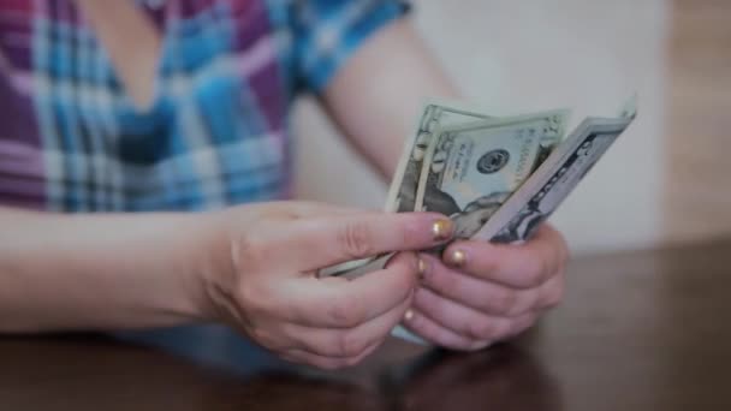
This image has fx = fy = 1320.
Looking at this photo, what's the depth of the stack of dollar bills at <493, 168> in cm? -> approximately 68.1 centimeters
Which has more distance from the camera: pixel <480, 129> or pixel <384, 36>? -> pixel <384, 36>
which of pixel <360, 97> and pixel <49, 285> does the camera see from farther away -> pixel <360, 97>
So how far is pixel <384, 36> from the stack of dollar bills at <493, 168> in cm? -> approximately 29.3 centimeters
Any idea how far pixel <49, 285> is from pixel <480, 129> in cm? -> approximately 25.7 centimeters
